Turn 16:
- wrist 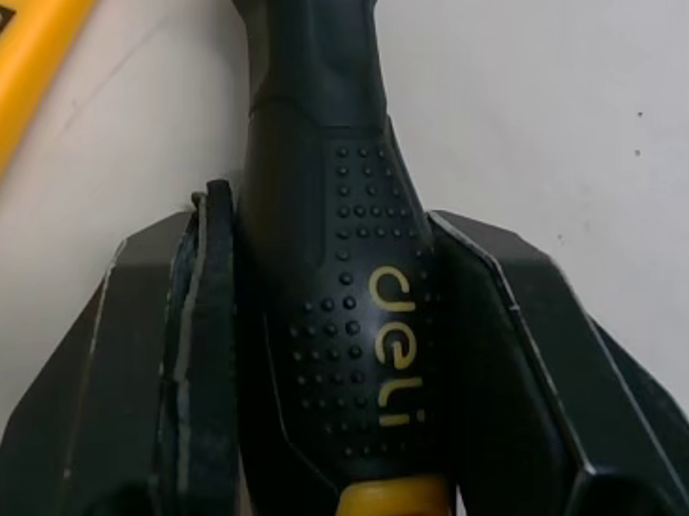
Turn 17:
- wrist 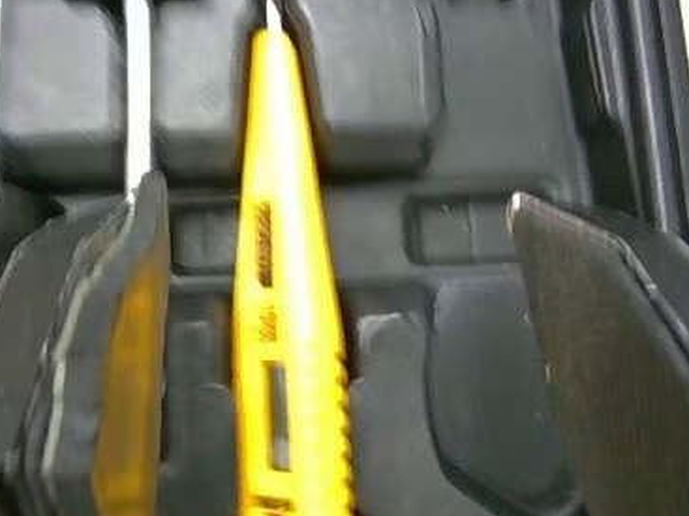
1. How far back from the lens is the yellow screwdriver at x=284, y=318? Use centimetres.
11.2 cm
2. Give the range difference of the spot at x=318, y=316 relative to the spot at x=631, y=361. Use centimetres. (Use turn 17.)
3.9 cm
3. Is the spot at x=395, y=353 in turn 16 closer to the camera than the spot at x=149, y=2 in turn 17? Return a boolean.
true
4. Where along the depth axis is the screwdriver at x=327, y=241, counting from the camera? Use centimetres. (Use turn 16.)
8.0 cm
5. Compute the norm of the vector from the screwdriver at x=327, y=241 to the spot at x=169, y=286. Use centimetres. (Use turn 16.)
1.9 cm
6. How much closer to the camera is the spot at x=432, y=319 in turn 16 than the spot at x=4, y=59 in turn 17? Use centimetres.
3.1 cm
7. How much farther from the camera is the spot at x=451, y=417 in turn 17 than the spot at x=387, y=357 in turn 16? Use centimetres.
4.4 cm
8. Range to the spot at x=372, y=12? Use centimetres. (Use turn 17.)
12.1 cm
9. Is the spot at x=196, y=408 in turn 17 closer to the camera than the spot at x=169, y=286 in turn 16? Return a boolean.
false
